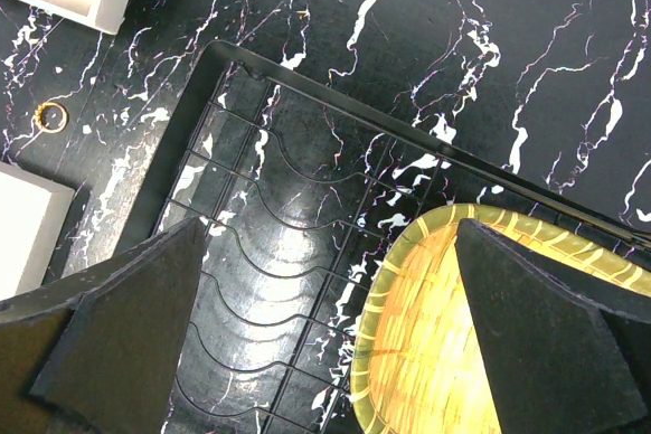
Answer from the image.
Gripper fingertips — closer to the small white box at (19, 209) or the yellow woven dish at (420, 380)?
A. the yellow woven dish
B. the small white box
-> A
Would the gripper still be short of the slotted tray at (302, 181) after advancing 0.24 m in the direction it points?
A. Yes
B. No
-> B
Identify whether the slotted tray is left or right of the gripper in the image.
A. right
B. left
-> B
